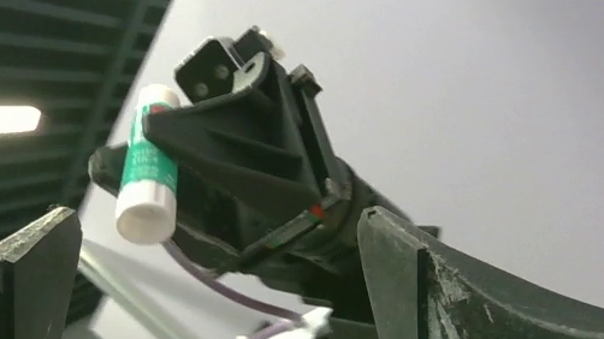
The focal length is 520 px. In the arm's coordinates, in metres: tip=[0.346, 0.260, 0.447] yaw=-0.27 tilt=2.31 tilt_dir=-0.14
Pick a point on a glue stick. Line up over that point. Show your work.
Glue stick: at (146, 200)
Going straight down, the gripper lands at: (218, 254)
Offset right in the image ≈ 0.001 m
Offset up in the image ≈ 0.005 m
Image right, in the arm's axes = (cos(yaw), sin(yaw)) = (cos(-0.27), sin(-0.27)) = (0.964, -0.267)
Image up, in the arm's axes = (-sin(yaw), cos(yaw)) = (0.267, 0.964)
Move = offset right × image right + offset up × image up = 0.001 × (0.964, -0.267) + 0.005 × (0.267, 0.964) = (0.002, 0.005) m
Target = tip + move = (0.346, 0.260) + (0.002, 0.005) = (0.348, 0.265) m
Distance to move = √(0.002² + 0.005²) = 0.005 m
Lined up before moving (within 0.02 m)? 0.005 < 0.02, so yes
